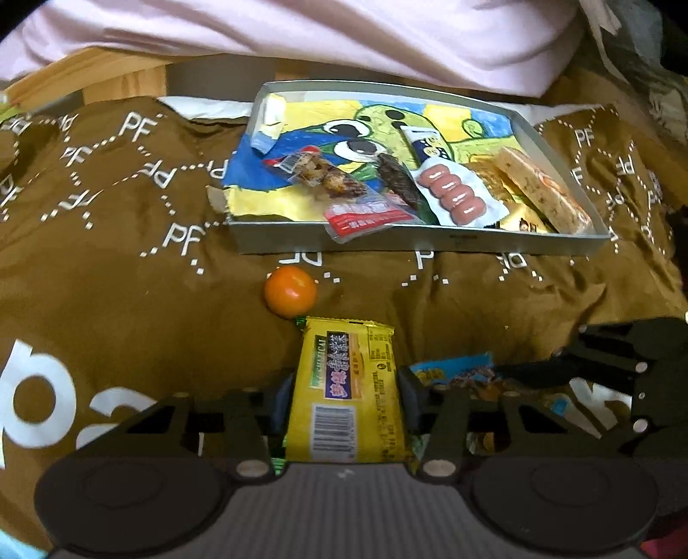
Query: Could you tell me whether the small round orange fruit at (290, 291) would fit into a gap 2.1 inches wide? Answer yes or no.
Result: yes
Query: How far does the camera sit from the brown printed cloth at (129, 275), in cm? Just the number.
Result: 17.5
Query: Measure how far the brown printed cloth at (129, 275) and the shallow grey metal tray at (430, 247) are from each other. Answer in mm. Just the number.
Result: 217
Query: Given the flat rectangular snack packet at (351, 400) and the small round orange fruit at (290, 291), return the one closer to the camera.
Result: flat rectangular snack packet
